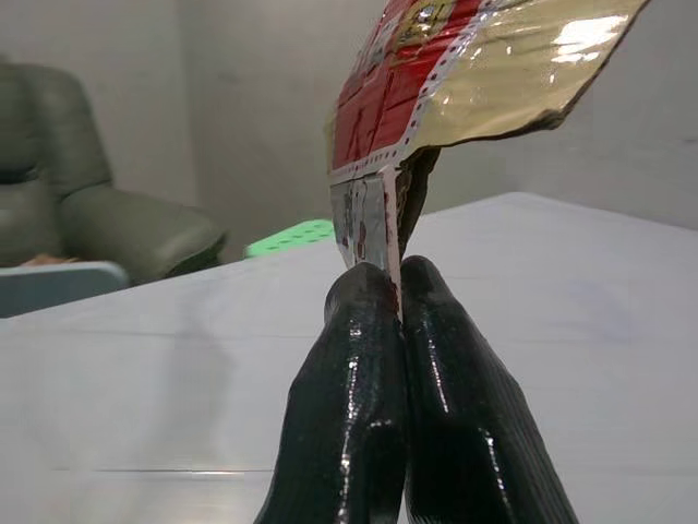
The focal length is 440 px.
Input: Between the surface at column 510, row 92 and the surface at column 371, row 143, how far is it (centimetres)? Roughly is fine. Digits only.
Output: 5
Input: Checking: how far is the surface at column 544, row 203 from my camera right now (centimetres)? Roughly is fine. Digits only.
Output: 83
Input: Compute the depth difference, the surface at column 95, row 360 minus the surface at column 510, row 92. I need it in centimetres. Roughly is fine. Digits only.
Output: 19
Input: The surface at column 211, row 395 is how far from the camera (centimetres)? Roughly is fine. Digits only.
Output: 25
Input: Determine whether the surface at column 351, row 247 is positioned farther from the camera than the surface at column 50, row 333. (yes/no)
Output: no
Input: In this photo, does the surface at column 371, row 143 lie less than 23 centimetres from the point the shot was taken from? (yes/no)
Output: yes
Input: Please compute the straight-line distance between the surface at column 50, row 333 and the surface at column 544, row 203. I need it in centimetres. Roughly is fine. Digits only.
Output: 79
